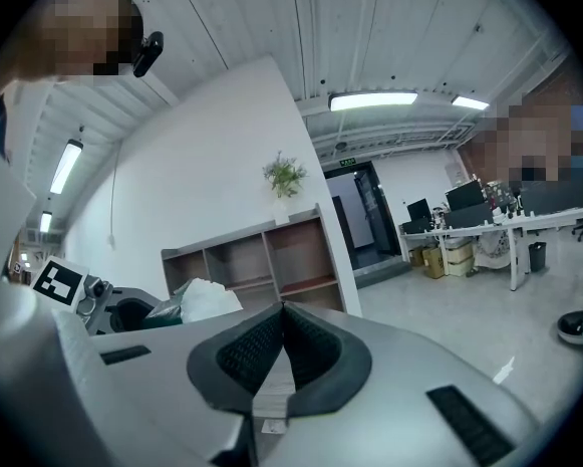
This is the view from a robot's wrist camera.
Query: What is the depth value of the spot at pixel x=285, y=191? Give it in metres. A rough figure will do. Format: JSON
Result: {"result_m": 0.7}
Query: What's the depth to the spot at pixel x=344, y=126? Give it in metres. A rough figure will do. Format: JSON
Result: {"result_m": 2.2}
Query: Please estimate how far the spot at pixel x=344, y=126 lies from the spot at pixel x=379, y=171. Give it in metres. A rough figure will do. Format: JSON
Result: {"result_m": 1.8}
